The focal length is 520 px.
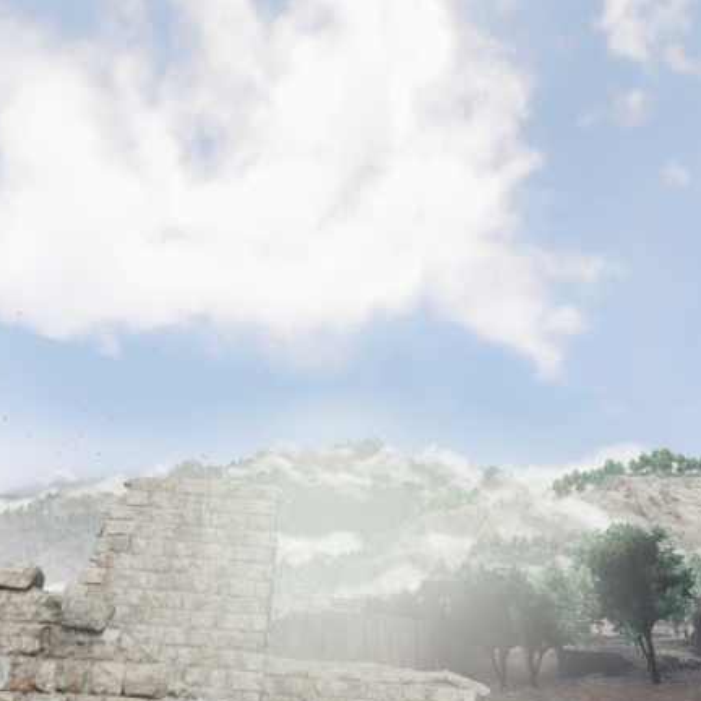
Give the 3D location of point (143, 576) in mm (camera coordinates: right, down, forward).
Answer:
(-5416, 6015, 12733)

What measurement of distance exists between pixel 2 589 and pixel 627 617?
155 feet

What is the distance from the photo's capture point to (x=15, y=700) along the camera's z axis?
7.17 m

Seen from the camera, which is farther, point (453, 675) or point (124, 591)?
point (453, 675)

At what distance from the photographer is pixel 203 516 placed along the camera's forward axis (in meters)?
13.7

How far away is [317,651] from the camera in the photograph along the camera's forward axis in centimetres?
3729

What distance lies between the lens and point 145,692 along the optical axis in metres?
7.67

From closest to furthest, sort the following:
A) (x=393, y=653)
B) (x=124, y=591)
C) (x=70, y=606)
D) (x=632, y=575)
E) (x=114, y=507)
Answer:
(x=70, y=606) → (x=124, y=591) → (x=114, y=507) → (x=393, y=653) → (x=632, y=575)

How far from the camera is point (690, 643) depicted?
73.3 m

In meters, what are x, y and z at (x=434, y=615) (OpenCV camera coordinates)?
(10.21, 33.98, 63.26)

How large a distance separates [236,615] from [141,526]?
3460mm

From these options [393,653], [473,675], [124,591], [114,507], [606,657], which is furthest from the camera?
[473,675]

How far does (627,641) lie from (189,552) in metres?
86.8

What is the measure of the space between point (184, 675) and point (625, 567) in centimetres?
4300

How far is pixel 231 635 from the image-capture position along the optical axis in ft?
40.6

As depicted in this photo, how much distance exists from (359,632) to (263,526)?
28.8 metres

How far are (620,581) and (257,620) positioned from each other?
41.0 m

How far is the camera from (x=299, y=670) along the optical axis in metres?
13.1

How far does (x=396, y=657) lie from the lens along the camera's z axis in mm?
38665

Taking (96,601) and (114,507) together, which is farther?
(114,507)

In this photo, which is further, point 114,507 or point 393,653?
point 393,653

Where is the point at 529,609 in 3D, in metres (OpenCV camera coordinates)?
(16.37, 24.51, 47.29)

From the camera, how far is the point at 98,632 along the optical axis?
783 cm
